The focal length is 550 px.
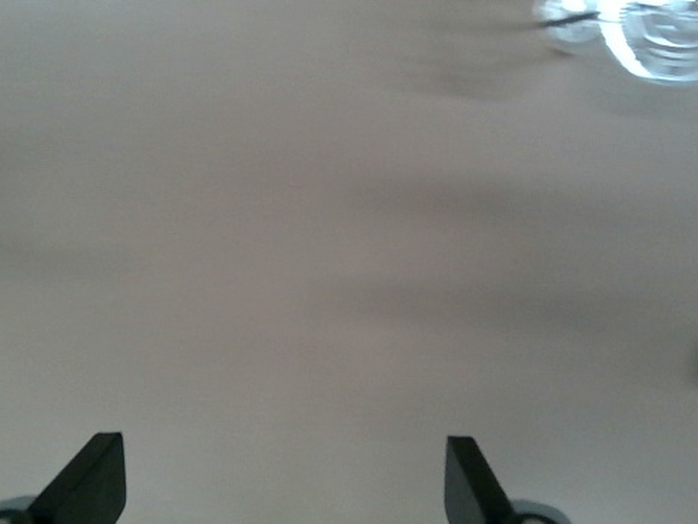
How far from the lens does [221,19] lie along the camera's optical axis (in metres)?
0.416

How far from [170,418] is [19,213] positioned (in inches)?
9.38

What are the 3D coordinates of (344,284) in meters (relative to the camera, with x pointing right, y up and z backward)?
(-0.005, -0.020, -0.499)

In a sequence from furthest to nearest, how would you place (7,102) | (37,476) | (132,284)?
(37,476) → (132,284) → (7,102)

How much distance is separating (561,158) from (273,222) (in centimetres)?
25.3

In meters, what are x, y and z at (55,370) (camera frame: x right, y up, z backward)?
(-0.281, -0.104, -0.512)

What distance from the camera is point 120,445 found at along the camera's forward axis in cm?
14.9

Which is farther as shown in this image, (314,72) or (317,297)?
(317,297)

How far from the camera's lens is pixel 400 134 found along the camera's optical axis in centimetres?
45.6

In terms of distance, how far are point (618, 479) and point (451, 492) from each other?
0.550m

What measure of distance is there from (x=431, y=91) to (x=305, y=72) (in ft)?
0.339

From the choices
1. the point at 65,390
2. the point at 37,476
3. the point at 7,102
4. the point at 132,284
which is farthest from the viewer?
the point at 37,476

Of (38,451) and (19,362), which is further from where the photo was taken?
(38,451)

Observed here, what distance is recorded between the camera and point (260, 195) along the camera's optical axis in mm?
466

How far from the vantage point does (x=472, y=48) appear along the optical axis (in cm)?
43.6

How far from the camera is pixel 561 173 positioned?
47.6cm

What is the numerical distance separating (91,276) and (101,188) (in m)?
0.082

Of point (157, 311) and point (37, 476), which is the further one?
point (37, 476)

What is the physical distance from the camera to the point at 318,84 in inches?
17.23

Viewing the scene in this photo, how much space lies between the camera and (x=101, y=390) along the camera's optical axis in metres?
0.522

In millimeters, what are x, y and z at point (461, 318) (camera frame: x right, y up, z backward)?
(105, -53, -518)

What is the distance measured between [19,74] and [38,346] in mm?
246

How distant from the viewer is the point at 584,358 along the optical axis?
54.1 centimetres
